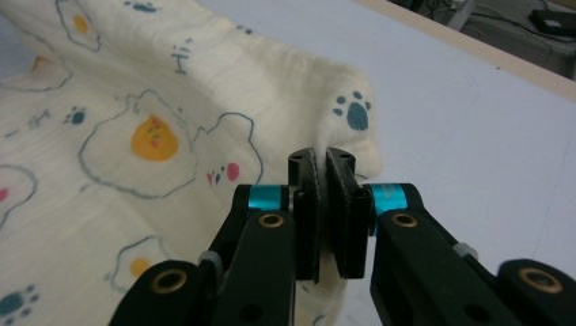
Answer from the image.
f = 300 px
**Question:** By how much does the camera's distance to the spot at 396,61 exceed its distance to the spot at 450,116 (cm)? Leave out the unit.
**Answer:** 3.5

**Question:** Work out which of the spot at 338,182 and the spot at 193,198 is closer to the camera.
**Answer:** spot at 338,182

**Question:** Could you tell me how far apart the spot at 193,198 and the spot at 396,61 really are (cm)? Leave out the unit.
**Answer:** 21.1

**Question:** Is the spot at 329,241 in front of the spot at 116,97, as seen from the camera? (Y/N)
**Answer:** Y

**Question:** Find the depth of the spot at 324,177. (in cm) Leave out the unit.
**Answer:** 10.0

**Question:** Give the 3D distance separating the spot at 450,116 and the spot at 329,241. (in cm) Leave out the unit.
**Answer:** 18.8

**Question:** What's the straight distance from the spot at 338,182 over to the spot at 324,177 (cm)? Leave out the unit.
**Answer:** 1.5

